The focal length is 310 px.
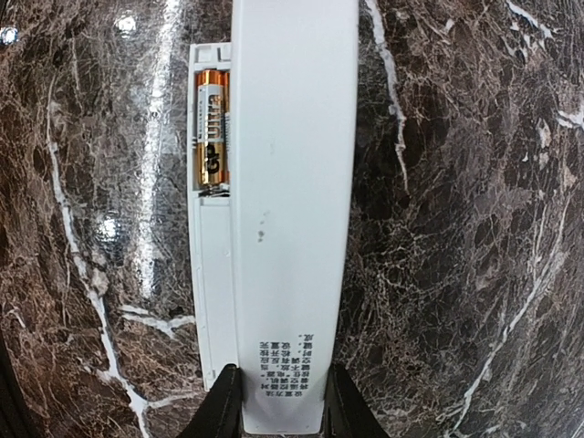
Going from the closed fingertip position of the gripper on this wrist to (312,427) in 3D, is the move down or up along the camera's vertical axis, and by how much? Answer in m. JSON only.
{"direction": "down", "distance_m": 0.025}

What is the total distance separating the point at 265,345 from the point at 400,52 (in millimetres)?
133

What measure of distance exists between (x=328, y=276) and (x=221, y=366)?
80mm

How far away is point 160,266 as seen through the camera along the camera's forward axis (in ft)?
0.461

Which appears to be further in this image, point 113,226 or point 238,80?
point 113,226

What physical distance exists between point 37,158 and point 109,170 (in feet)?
0.161

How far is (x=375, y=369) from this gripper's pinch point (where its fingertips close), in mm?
85

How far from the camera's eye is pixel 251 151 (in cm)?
6.7

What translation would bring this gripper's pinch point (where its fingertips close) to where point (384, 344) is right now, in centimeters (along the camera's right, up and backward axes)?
(5.3, -1.4, -5.8)

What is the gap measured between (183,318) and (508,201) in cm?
18.1

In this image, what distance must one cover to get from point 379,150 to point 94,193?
0.136 meters

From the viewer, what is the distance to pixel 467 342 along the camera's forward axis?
0.154 meters

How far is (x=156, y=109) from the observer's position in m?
0.126

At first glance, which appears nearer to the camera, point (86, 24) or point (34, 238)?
point (86, 24)

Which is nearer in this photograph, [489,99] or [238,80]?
[238,80]

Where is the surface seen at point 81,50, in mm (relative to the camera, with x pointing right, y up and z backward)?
(-101, 85, -119)

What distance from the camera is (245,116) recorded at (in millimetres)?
65

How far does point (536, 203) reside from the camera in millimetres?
139

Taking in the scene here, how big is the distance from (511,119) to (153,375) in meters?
0.242

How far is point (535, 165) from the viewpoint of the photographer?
0.134 metres

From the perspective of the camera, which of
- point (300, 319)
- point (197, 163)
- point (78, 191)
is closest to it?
point (300, 319)

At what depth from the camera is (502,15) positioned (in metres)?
0.118

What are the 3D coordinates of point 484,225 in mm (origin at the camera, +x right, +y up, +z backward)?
(105, -3, -140)

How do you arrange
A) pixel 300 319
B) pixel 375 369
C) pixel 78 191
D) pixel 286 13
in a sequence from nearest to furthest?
pixel 286 13 → pixel 300 319 → pixel 78 191 → pixel 375 369

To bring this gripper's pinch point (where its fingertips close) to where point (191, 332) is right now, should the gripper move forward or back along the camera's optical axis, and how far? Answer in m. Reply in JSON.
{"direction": "forward", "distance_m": 0.054}

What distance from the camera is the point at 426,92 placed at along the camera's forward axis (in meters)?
0.127

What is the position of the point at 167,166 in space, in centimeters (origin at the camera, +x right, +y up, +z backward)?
(-5.2, 2.4, -13.2)
